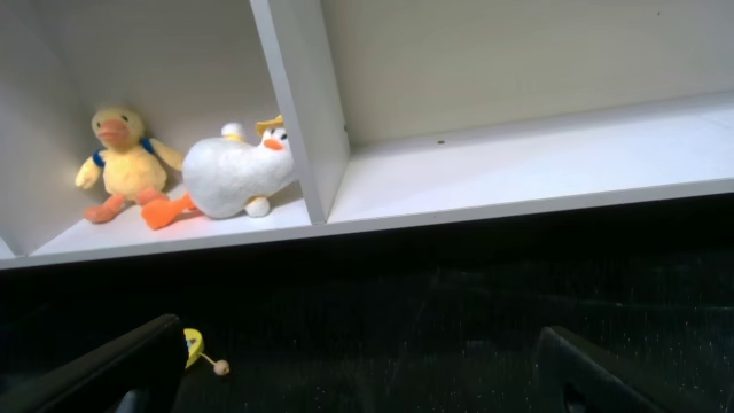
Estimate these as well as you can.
How far is the yellow plush duck @ <133, 176> beyond where the jaws currently end, along the gripper axis? Use inches. Digits only.
=> 12.3
L/R offset to the yellow plush duck @ <133, 176> from the tips? Use inches. Digits only. Count left as positive.
=> +10.6
